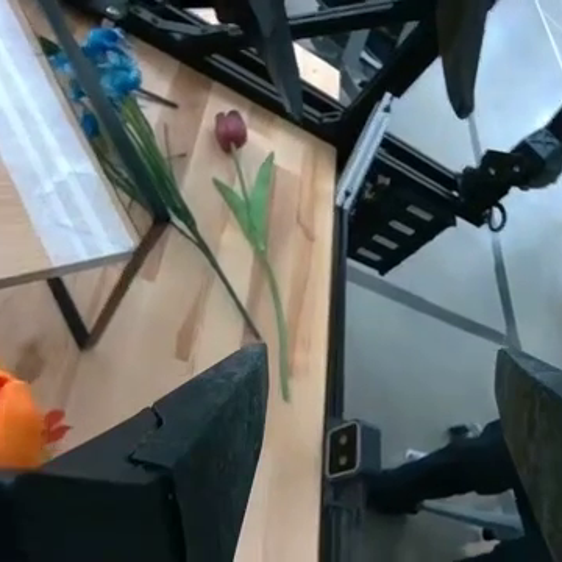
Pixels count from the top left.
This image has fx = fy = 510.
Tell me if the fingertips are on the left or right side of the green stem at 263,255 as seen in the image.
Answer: right
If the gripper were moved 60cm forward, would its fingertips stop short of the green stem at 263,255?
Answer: no
